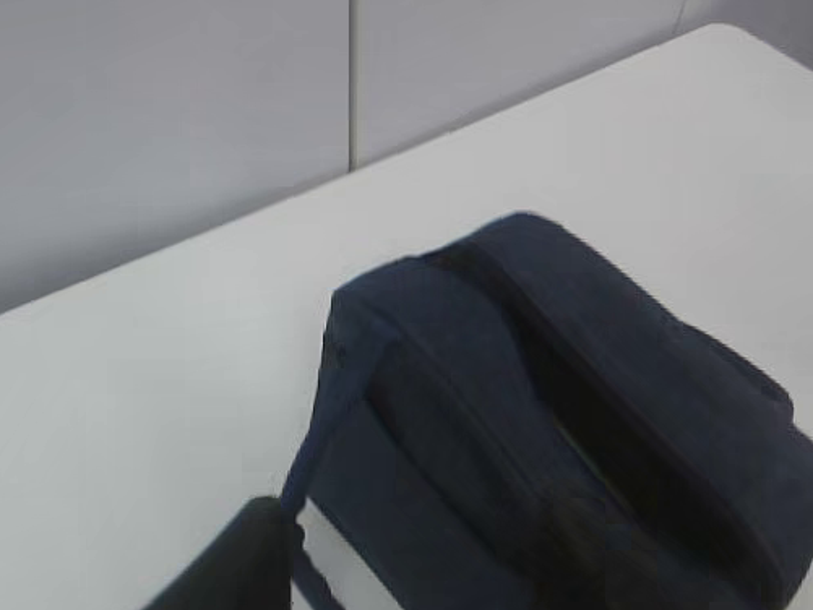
(1) Should the end effector go left or right so it's aligned with the bag @ [593, 370]?
Solution: right
(2) how far ahead of the gripper tips is the bag @ [593, 370] along its axis
[centimetres]
Solution: 21.1
